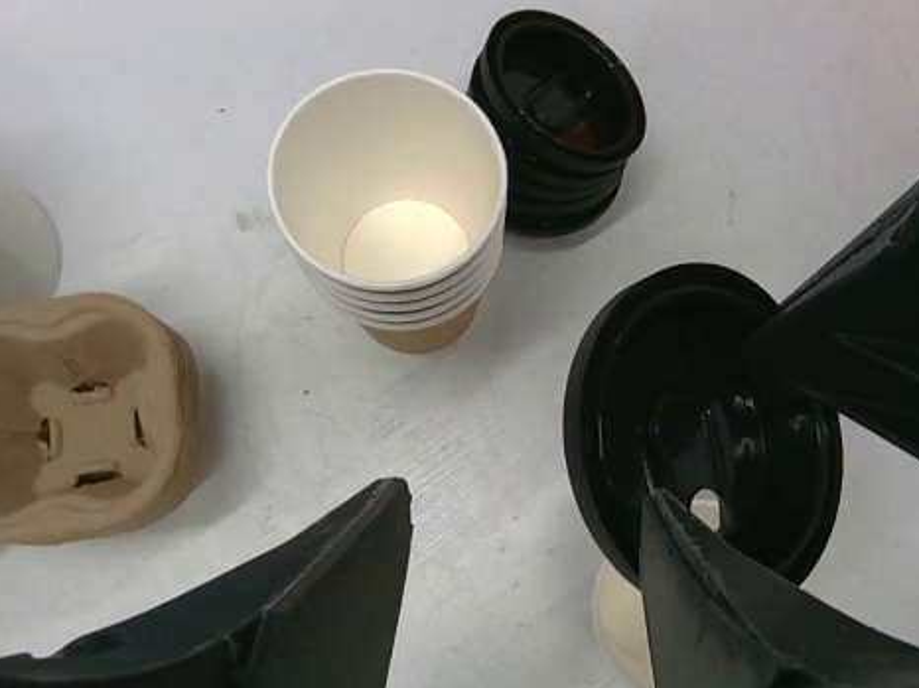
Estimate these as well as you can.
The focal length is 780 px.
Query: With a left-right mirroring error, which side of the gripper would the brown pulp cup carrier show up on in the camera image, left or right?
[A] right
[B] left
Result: [A]
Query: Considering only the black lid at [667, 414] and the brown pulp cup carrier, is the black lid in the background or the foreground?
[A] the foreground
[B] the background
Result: [A]
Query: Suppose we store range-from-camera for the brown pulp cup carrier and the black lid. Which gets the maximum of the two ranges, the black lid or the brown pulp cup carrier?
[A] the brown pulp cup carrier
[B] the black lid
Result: [A]
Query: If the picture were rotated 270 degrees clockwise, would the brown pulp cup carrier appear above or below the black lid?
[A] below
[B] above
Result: [A]
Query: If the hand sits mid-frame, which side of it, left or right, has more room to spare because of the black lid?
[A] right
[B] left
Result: [B]
